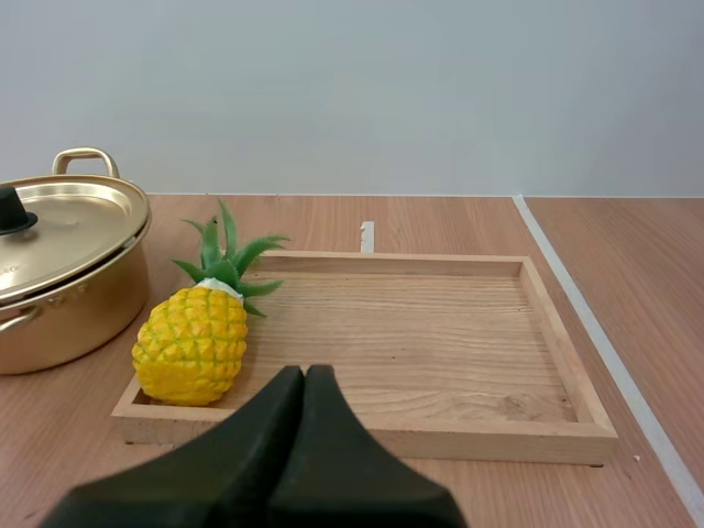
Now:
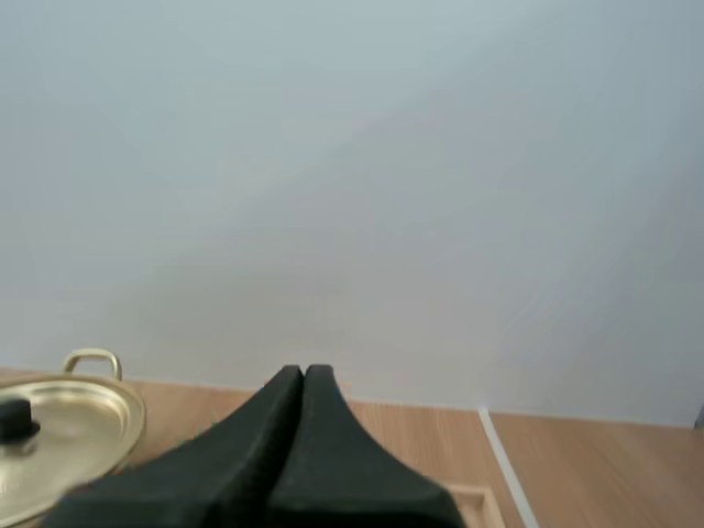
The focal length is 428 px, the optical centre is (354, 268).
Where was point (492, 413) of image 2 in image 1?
[527, 198]
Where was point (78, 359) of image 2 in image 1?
[69, 159]
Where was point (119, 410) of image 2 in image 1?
[119, 202]
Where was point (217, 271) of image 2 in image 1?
[203, 51]
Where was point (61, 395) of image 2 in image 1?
[55, 195]
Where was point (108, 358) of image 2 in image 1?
[100, 156]
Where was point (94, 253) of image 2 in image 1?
[53, 42]
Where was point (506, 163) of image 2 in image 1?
out of view
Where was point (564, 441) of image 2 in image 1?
[606, 218]
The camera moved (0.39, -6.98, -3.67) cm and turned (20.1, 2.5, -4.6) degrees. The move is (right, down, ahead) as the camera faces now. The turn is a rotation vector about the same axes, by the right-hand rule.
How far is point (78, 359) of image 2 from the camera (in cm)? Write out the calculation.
Match in image 1: (69, 159)
Lens distortion: small
Without the rotation = (69, 159) rotated by (-20.1, -2.5, 4.6) degrees = (56, 287)
Shift in y = 287 - 359 = -72 px
Pixels from centre = 287 - 268 = 19 px
Depth = (focal length * move down - pixels from centre * move ahead) / shift = (428 * (-6.98) - 19 * (-3.67)) / (-72) = (-2987.44 - (-69.73)) / (-72) = -2917.71 / (-72) = 40.5 cm
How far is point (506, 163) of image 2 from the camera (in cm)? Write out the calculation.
Match in image 1: out of view, so can't triangulate
Depth ~ 41.8 cm
